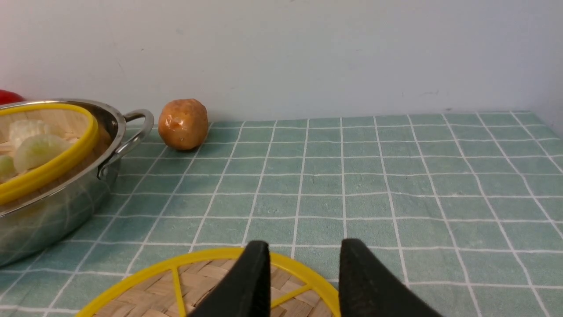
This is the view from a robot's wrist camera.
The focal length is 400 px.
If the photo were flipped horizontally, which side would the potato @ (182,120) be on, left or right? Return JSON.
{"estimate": "right"}
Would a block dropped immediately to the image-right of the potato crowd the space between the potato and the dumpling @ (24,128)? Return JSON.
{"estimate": "no"}
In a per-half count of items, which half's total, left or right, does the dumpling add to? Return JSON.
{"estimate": "left"}
